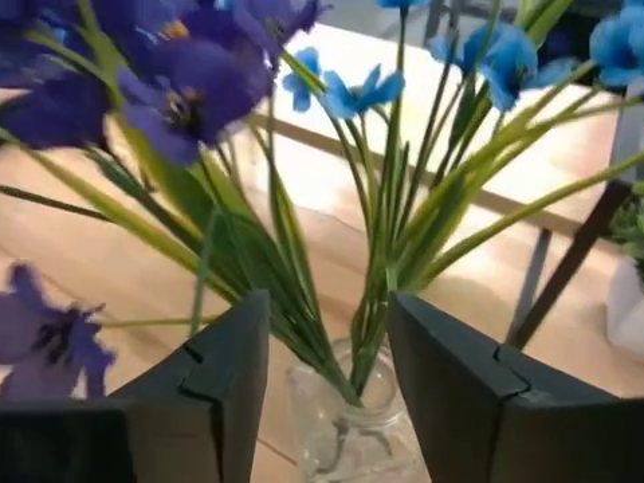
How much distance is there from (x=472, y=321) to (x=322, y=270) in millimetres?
140

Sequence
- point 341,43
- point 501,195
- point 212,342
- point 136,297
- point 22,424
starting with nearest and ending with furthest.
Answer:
point 22,424 → point 212,342 → point 501,195 → point 136,297 → point 341,43

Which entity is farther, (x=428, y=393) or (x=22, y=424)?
(x=428, y=393)

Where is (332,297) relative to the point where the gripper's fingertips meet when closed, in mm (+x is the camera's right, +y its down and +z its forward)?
(4, 32, 282)

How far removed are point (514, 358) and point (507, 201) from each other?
22.2 cm

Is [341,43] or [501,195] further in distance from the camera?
[341,43]

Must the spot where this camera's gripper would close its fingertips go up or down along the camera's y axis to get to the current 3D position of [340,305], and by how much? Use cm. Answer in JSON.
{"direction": "down", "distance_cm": 3.8}

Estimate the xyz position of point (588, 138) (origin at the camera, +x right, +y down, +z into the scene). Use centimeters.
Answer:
(19.4, -7.5, 32.6)

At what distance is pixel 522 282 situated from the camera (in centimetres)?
41.8

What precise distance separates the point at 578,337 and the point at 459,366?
368 millimetres

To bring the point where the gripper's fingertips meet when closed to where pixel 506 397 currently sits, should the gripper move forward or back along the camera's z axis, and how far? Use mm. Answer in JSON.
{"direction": "back", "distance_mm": 50}

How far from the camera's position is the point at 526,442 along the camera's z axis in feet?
0.182

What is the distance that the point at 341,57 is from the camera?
16.16 inches

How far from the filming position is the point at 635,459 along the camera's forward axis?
4.1 centimetres

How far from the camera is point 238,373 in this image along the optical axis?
0.069m

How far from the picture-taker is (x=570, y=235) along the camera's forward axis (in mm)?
264

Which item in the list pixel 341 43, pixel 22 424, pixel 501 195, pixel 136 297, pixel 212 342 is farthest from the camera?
pixel 341 43

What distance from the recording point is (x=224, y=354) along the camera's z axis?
0.230 feet

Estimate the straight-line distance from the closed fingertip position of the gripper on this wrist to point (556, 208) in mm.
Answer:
210

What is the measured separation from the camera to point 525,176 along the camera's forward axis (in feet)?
0.942

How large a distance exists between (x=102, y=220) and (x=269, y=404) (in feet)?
0.884

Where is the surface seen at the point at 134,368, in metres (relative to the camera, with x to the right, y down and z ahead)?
(-0.146, 0.099, 0.330)

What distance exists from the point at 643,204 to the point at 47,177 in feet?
1.893

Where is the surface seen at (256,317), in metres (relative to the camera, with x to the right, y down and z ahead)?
(-0.013, 0.015, 0.088)

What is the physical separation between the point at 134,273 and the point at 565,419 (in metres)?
0.404

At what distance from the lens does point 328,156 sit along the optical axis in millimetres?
552

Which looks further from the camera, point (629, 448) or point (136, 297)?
point (136, 297)
